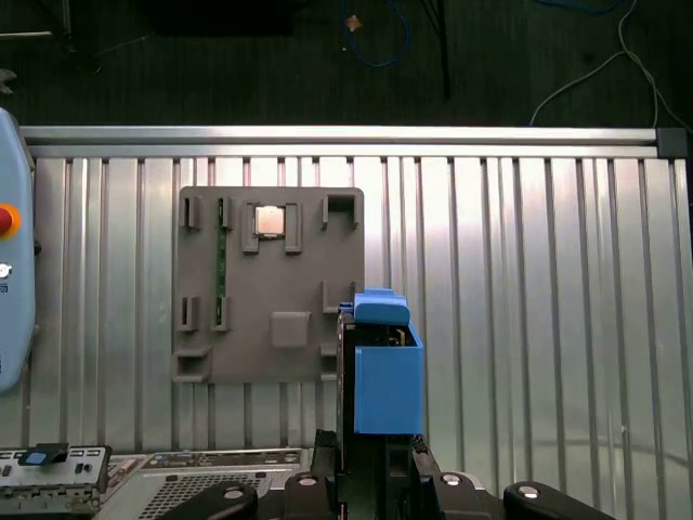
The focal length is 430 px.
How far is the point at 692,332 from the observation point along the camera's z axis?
1.675 ft

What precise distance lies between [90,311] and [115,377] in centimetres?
7.8

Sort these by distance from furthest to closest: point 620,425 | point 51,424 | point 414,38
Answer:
point 414,38, point 620,425, point 51,424

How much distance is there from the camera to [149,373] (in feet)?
1.533

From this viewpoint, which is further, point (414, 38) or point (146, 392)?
point (414, 38)

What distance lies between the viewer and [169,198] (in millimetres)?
480

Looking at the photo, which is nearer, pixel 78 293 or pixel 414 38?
pixel 78 293

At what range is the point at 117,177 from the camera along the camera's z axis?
478 millimetres

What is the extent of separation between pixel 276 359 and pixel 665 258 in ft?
1.570

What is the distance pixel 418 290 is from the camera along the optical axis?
494 mm

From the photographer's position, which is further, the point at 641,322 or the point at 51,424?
the point at 641,322

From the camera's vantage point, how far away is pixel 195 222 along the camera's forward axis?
0.454 metres

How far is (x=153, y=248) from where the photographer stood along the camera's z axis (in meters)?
0.476

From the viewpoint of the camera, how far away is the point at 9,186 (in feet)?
1.408

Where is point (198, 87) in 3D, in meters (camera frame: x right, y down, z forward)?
(-0.457, -0.548, 1.314)

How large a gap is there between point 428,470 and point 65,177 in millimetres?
513

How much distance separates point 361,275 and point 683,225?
40.4cm

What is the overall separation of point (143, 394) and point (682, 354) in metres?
0.627

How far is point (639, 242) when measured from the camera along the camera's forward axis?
0.512m

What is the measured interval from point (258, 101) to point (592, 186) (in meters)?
1.073

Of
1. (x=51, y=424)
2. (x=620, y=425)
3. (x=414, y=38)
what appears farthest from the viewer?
(x=414, y=38)

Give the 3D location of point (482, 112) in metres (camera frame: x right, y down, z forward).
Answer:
(0.439, -0.493, 1.377)

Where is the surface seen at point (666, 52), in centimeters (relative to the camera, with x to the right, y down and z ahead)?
(108.7, -72.2, 144.1)
